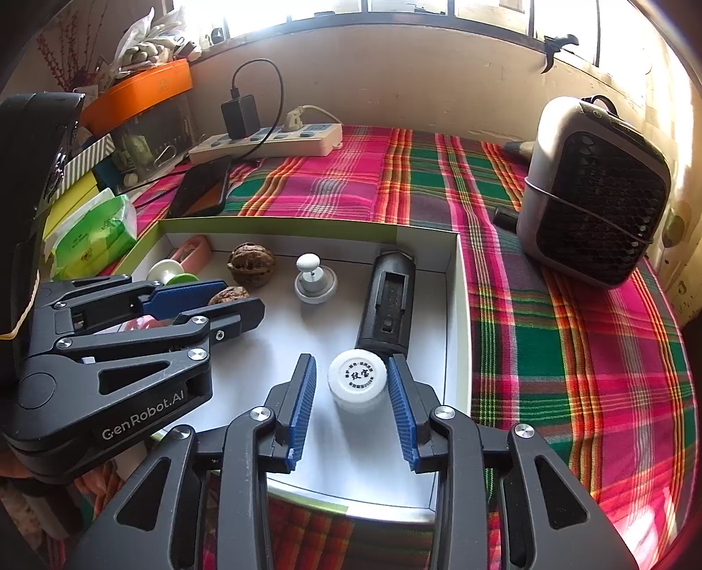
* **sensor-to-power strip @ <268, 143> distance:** 31.4cm
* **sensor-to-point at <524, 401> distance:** 11.6cm
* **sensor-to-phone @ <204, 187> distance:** 27.3cm
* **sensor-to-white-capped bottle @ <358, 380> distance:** 11.4cm
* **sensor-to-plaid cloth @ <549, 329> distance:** 14.1cm
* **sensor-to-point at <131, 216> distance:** 22.9cm
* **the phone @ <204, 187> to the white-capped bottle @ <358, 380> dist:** 29.0cm
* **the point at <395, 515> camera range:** 6.6cm
